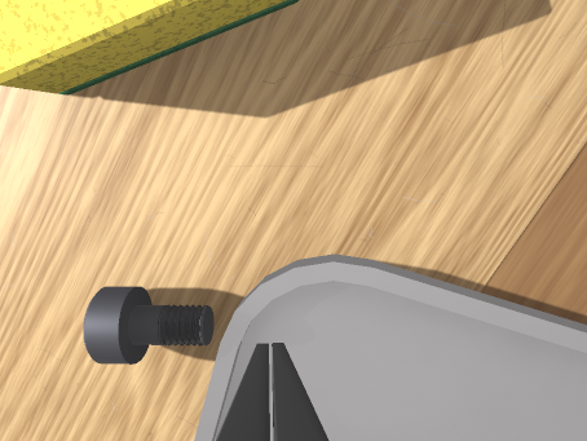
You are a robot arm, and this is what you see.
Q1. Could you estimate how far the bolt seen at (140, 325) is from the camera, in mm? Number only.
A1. 174

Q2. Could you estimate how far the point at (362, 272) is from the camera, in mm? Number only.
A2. 171

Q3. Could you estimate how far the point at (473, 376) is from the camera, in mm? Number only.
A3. 182

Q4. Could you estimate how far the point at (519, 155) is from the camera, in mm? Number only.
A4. 168

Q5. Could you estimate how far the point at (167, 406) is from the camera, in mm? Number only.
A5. 205

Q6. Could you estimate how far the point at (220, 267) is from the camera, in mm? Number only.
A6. 190

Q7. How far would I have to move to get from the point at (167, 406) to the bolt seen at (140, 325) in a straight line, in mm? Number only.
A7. 53

